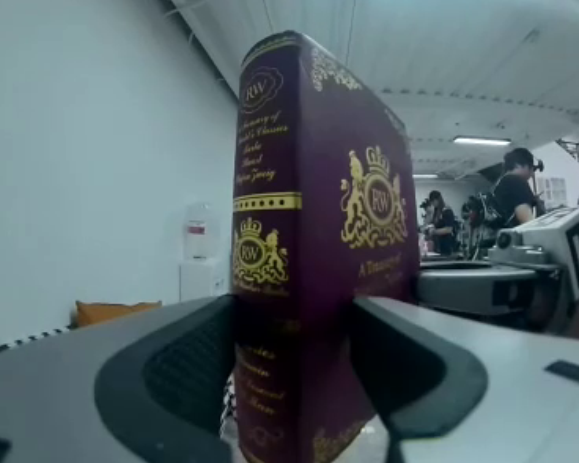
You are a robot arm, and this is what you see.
1. how about pixel (x=395, y=46), is it farther than 4 m from the camera
(yes/no)
No
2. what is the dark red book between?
the two black gripper fingers
3. Identify whichever of the book seen at (x=313, y=255) and pixel (x=79, y=189) lies farther from the camera.
Pixel (x=79, y=189)
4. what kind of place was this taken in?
it looks like a big indoor workspace with white walls and a white ceiling with lights.
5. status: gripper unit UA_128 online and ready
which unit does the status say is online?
UA_128
6. Find the depth of pixel (x=430, y=65).
1.932 m
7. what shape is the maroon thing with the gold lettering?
it's a tall rectangular block shape, like a thick hardback.
